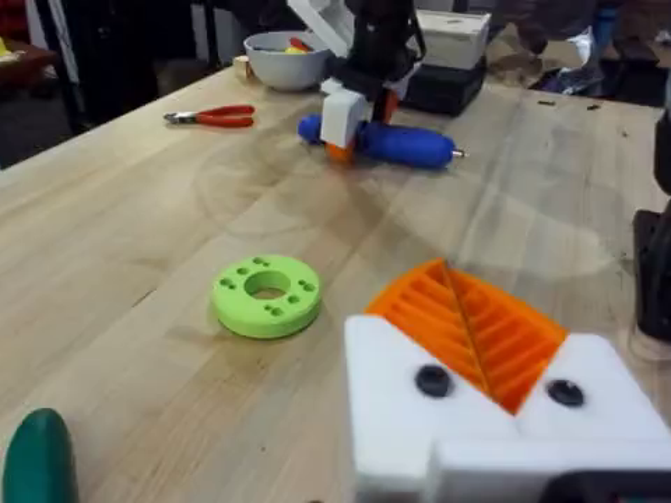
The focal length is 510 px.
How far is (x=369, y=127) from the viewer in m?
0.646

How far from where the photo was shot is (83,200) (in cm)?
55.9

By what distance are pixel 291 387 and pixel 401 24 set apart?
0.406 meters

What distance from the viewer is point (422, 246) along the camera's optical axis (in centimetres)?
50.5

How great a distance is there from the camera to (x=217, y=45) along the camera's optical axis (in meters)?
2.830

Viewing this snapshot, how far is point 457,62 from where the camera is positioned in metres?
0.787

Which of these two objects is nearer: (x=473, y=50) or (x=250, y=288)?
(x=250, y=288)

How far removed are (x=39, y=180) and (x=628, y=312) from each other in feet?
2.079

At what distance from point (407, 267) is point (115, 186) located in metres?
0.355

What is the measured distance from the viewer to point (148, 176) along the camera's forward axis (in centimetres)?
60.9

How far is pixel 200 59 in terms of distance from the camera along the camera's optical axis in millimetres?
2704

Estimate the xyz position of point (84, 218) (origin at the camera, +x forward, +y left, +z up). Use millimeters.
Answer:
(529, 265, 35)

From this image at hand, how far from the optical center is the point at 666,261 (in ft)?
1.440

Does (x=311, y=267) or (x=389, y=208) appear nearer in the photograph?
(x=311, y=267)

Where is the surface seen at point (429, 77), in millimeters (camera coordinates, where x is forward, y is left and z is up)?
(774, -142, 262)

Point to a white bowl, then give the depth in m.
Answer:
(290,59), 0.808 m

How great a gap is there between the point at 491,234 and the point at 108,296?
0.372 m

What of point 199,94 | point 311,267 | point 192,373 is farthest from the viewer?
point 199,94
